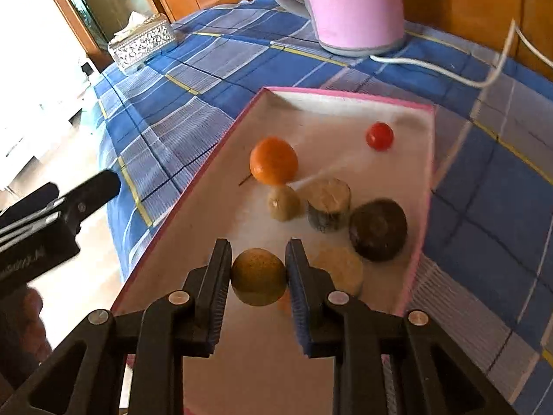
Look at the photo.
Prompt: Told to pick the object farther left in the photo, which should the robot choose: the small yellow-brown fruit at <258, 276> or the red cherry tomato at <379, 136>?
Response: the small yellow-brown fruit

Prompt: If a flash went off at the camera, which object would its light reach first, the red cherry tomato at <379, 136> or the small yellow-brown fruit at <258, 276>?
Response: the small yellow-brown fruit

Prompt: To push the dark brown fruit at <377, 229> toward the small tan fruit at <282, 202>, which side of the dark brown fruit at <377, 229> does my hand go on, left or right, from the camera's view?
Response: right

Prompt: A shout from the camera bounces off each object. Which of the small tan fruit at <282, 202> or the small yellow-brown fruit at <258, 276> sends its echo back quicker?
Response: the small yellow-brown fruit

